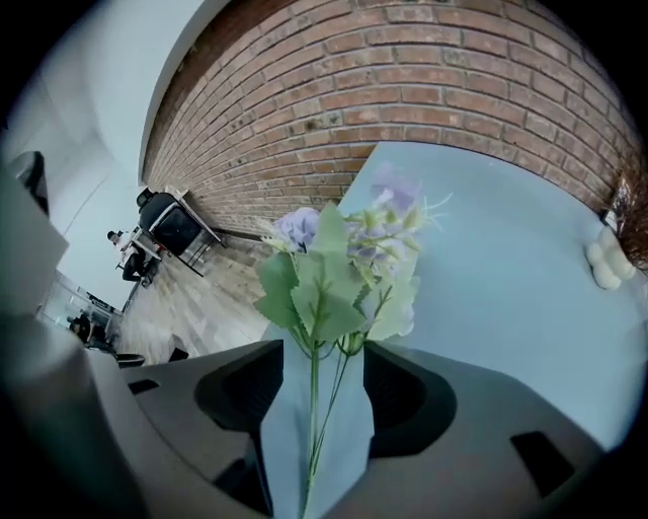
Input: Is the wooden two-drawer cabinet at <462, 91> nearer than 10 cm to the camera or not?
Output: no wooden two-drawer cabinet in view
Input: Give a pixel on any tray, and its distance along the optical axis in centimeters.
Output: tray not visible
